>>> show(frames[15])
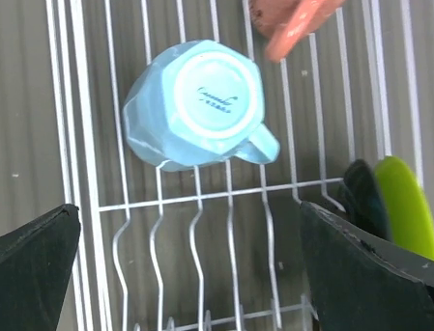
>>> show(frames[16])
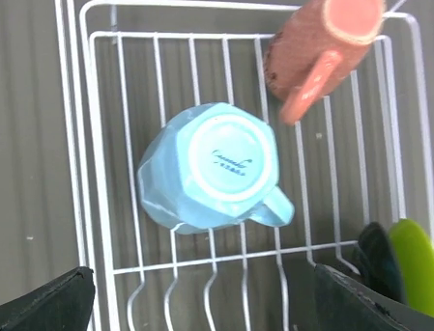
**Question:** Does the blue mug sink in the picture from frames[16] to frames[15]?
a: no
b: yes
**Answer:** a

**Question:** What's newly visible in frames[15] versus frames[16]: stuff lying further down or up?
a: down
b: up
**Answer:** a

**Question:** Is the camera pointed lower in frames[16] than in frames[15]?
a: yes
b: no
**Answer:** b

